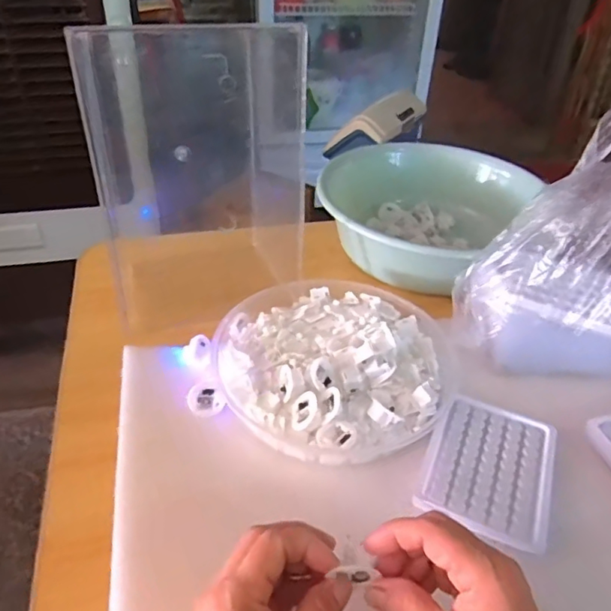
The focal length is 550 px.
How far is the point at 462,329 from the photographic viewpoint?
1.830ft

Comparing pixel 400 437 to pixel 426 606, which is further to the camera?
pixel 400 437

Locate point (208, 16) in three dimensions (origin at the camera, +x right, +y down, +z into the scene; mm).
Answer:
(-385, -1145, 2157)

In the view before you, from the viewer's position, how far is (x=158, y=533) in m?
0.404

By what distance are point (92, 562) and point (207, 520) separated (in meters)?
0.090

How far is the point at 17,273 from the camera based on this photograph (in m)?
1.418

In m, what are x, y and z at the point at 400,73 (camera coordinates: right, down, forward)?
(0.341, -0.831, 1.958)

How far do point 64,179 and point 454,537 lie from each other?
127.1 cm

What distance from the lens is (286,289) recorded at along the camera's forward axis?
621 mm

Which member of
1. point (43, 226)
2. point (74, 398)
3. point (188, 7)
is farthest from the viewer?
point (188, 7)

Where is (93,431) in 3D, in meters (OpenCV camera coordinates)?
(-0.190, 0.113, 0.488)

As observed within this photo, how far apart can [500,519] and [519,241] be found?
24.6 centimetres

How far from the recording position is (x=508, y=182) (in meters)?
0.754

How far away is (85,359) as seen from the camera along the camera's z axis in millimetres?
545

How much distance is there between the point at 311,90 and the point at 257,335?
4.900 feet

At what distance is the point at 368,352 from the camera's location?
19.61 inches

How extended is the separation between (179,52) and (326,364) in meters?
1.430

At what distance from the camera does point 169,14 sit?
154.0 centimetres

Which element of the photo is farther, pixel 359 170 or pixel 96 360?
pixel 359 170

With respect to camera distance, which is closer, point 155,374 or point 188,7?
point 155,374

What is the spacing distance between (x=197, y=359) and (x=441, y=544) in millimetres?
305

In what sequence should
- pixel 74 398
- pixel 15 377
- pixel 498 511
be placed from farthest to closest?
pixel 15 377 → pixel 74 398 → pixel 498 511

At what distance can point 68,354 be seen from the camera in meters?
0.552
